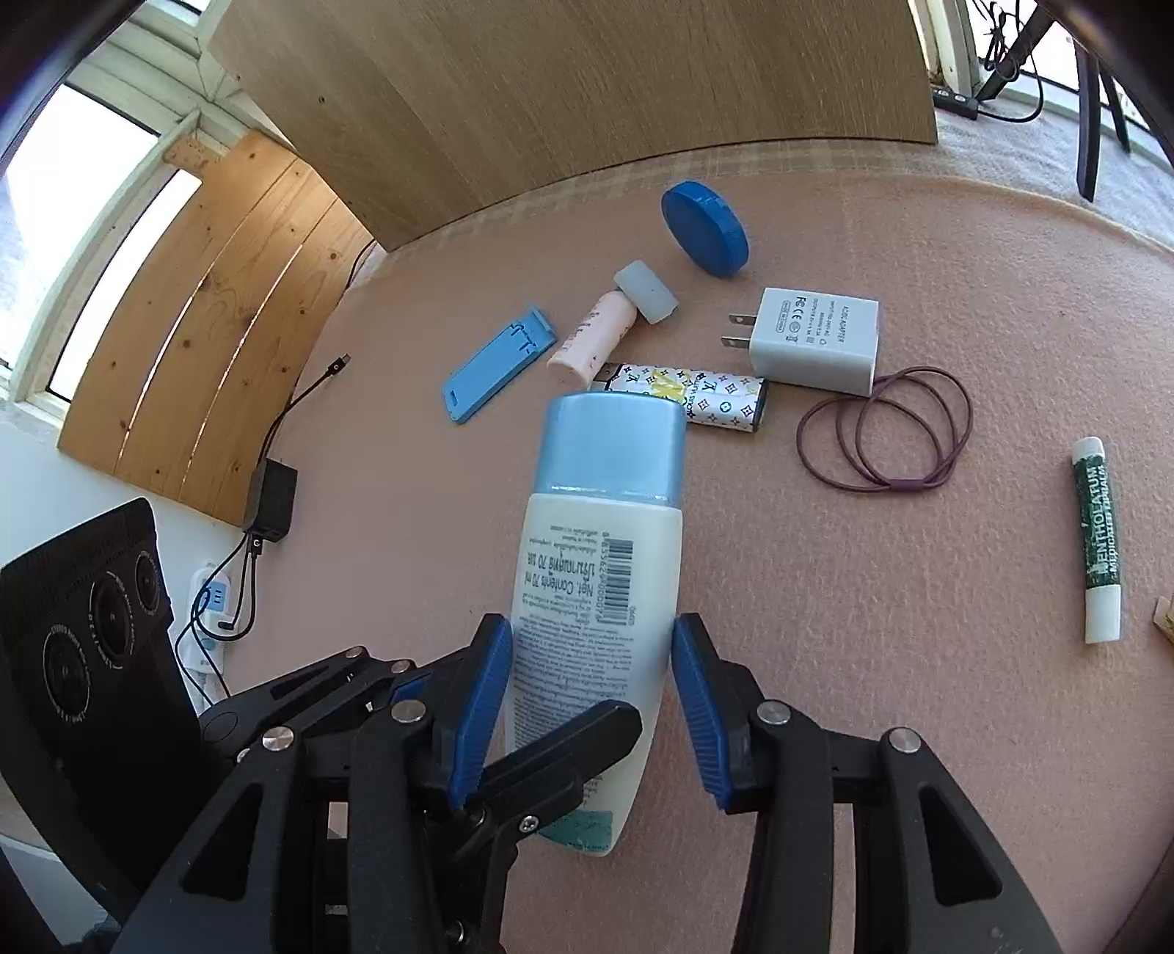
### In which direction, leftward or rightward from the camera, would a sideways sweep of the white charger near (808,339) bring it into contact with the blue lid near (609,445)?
leftward

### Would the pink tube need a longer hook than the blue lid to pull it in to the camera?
yes

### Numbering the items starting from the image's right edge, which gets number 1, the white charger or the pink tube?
the white charger

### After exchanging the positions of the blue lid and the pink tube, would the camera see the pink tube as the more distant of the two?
no

